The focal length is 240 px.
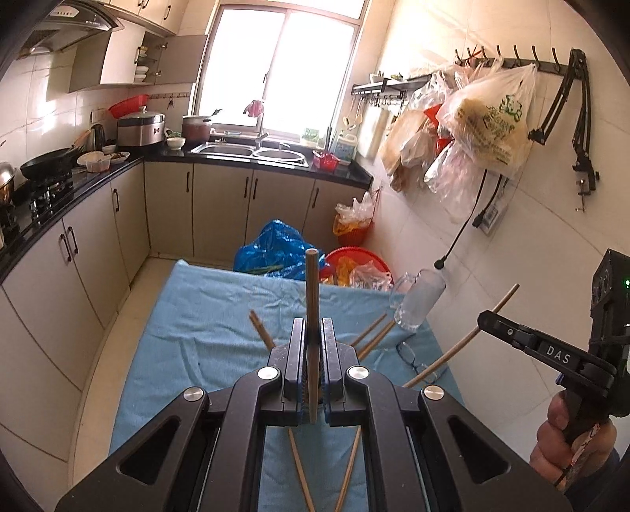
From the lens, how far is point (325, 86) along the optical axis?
1.521 meters

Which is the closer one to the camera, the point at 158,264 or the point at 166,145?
the point at 166,145

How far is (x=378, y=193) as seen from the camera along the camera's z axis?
4.261ft

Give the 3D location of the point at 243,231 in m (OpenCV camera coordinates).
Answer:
(-0.453, -0.197, 1.513)

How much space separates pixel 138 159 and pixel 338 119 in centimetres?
140.5

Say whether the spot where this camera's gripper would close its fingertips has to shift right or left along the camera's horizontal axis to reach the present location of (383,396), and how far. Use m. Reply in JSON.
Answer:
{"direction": "right", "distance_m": 0.023}

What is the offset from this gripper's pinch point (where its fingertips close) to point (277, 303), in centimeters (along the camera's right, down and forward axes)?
(-8.3, 6.1, 43.0)

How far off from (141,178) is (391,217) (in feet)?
4.828

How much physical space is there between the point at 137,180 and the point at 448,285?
1.648 metres

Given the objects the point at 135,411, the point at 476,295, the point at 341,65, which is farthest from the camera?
the point at 341,65

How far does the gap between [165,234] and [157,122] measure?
763 mm

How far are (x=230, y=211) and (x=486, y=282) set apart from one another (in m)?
1.374

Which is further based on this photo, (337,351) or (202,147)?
(202,147)

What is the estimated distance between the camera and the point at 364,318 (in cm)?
59.3

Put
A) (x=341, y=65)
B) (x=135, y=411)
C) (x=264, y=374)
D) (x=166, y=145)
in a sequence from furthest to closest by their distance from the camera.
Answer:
(x=341, y=65), (x=166, y=145), (x=135, y=411), (x=264, y=374)

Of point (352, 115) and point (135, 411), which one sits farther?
point (352, 115)

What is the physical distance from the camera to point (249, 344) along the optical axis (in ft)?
1.467

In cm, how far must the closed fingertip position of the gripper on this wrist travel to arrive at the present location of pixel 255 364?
34.4

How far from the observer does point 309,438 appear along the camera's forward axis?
12.66 inches

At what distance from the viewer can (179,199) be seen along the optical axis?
1.314 metres

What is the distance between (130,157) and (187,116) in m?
0.517

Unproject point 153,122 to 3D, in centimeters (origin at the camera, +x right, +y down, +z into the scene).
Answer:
(-94.4, -82.4, 102.0)

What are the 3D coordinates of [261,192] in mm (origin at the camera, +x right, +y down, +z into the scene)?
(-306, -417, 1373)

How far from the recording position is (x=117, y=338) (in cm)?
96.0

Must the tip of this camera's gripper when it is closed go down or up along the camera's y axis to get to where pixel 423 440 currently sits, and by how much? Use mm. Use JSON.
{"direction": "down", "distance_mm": 18}

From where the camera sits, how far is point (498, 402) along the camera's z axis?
0.420m

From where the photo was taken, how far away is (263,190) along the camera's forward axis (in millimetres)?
1371
